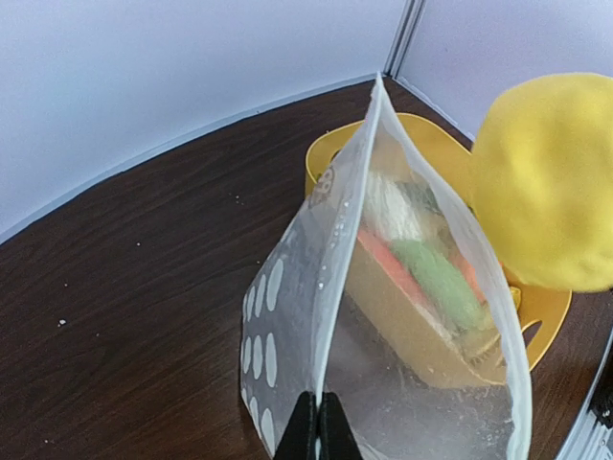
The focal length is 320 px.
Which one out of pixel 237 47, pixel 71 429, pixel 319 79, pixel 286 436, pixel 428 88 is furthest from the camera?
pixel 428 88

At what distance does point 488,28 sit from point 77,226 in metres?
0.774

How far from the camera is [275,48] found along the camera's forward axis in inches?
18.29

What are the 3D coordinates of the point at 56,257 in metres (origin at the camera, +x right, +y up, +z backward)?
(-0.338, -0.023, -0.328)

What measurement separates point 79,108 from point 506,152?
18.21 inches

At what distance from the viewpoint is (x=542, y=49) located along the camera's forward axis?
1.344ft

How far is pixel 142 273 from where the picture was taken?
13.45 inches

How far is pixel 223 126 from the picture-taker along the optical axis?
0.490 metres

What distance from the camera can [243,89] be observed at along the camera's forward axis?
0.492 m

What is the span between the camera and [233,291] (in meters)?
0.351

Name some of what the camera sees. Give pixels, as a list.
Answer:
- bag [384,317]

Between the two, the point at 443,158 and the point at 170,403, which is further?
the point at 443,158

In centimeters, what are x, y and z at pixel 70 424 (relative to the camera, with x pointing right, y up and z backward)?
(-26.0, -19.6, -23.6)

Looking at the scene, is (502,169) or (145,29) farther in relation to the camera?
(145,29)

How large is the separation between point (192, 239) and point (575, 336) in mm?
586

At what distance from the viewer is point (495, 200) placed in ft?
0.269

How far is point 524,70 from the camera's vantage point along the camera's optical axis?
0.461 metres

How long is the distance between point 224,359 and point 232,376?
1.9 centimetres
